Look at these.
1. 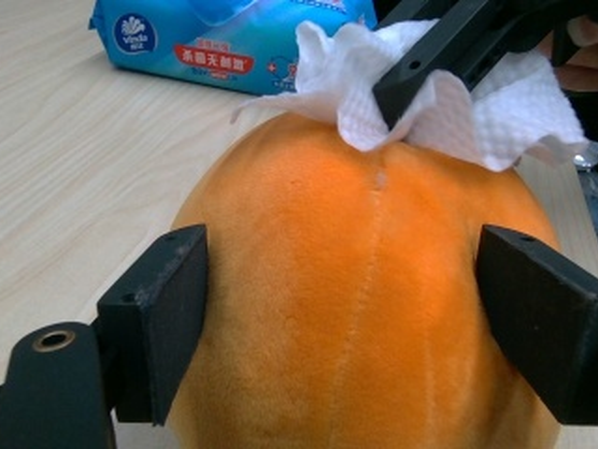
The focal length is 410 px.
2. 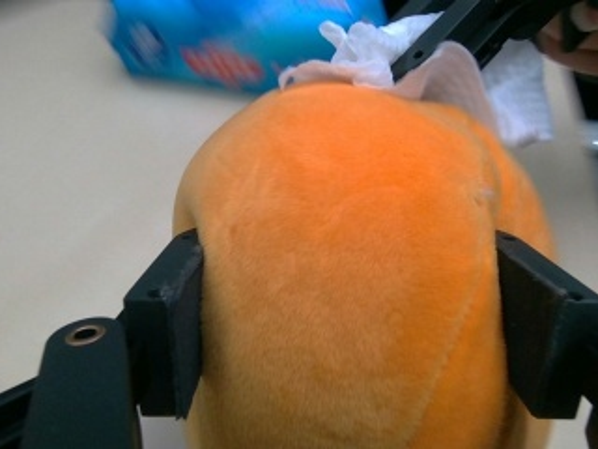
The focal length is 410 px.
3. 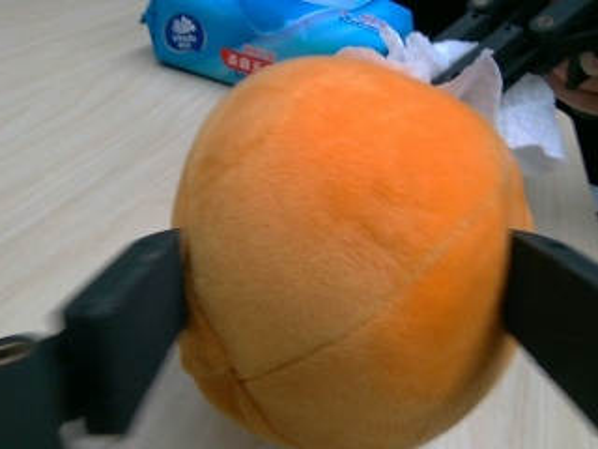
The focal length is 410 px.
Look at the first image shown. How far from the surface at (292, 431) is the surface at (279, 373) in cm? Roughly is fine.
1 cm.
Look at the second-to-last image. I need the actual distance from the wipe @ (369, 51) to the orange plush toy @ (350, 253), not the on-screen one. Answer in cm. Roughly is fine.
8 cm.
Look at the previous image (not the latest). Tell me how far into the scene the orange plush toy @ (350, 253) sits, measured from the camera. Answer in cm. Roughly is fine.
8 cm.
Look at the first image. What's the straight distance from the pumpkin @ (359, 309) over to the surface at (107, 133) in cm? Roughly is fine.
24 cm.
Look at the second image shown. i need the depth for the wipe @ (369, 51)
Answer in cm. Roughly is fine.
13 cm.
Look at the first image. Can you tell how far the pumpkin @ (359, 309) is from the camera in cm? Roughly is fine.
7 cm.
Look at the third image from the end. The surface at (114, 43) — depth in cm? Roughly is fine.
31 cm.
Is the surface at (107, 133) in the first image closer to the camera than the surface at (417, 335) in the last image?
No.
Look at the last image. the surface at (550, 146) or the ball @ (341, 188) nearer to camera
The ball @ (341, 188).
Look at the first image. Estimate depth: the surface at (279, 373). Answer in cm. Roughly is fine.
7 cm.
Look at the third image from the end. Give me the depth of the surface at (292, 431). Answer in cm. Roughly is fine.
7 cm.
